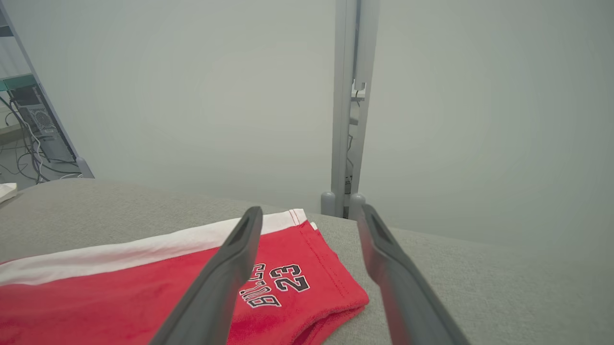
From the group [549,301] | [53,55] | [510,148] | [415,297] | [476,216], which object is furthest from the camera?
[53,55]

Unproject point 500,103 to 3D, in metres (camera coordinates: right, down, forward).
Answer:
(0.345, -0.155, 0.409)

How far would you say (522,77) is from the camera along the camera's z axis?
1.246ft

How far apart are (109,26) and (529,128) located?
3.211 feet

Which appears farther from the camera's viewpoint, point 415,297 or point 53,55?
point 53,55

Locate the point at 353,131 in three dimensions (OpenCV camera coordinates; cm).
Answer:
(10.5, -13.2, 52.6)

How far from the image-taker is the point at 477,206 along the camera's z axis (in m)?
0.508

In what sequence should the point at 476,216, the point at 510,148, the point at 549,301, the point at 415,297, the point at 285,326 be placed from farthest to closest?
the point at 476,216 → the point at 510,148 → the point at 549,301 → the point at 285,326 → the point at 415,297

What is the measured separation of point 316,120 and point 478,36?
322 mm

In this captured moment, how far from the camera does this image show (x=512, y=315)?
19.2 cm

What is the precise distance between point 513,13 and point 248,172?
628 mm

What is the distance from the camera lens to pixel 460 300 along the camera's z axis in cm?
20.6

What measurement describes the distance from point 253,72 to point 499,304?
0.569 metres

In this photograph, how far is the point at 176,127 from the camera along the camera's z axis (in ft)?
2.222

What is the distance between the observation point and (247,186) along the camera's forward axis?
70.0 centimetres

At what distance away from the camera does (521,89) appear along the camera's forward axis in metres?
0.388

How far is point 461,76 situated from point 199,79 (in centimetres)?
57.0

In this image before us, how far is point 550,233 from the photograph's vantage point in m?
0.477

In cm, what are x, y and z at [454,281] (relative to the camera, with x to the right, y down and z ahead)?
(14.3, 8.8, 22.5)

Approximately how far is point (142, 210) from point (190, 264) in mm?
170

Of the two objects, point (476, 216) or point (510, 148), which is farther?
point (476, 216)

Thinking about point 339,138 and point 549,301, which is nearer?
point 549,301

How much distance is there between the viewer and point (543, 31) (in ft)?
1.125
